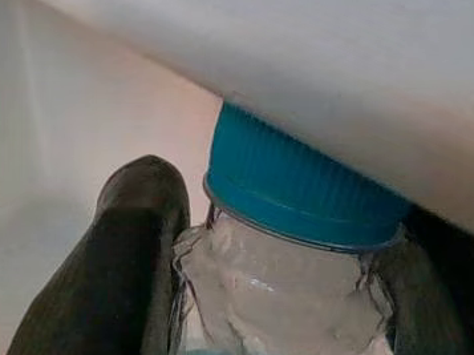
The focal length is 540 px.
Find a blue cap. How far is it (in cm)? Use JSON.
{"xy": [268, 180], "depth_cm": 7.1}
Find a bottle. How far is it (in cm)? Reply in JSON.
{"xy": [251, 339], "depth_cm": 7.9}
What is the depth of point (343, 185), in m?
0.074
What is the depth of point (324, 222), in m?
0.073
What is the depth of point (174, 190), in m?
0.083
